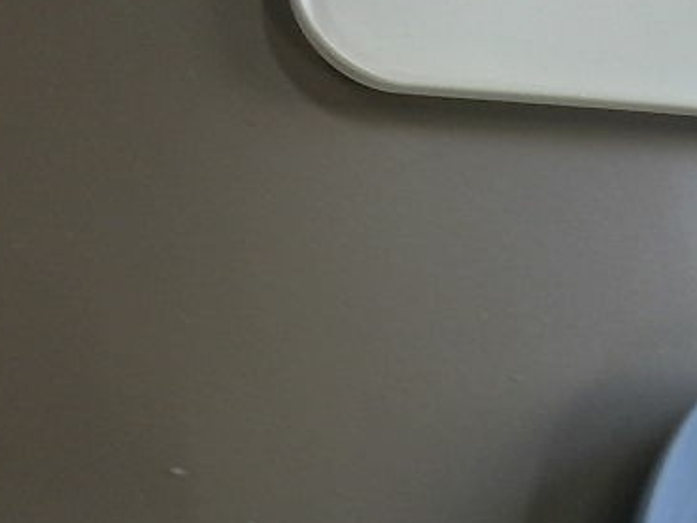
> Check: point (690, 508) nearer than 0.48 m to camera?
yes
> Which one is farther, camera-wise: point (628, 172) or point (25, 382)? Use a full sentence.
Of point (628, 172) and point (25, 382), the one with the larger depth is point (628, 172).
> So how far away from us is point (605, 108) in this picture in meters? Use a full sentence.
Relative to the camera, point (605, 108) sits at a depth of 0.326 m.
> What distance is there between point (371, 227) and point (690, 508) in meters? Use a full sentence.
In the real scene, point (371, 227) and point (690, 508) are separated by 0.140 m, point to point.
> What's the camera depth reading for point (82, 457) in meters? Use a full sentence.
From where the picture was taken, point (82, 457) is about 0.237 m away.
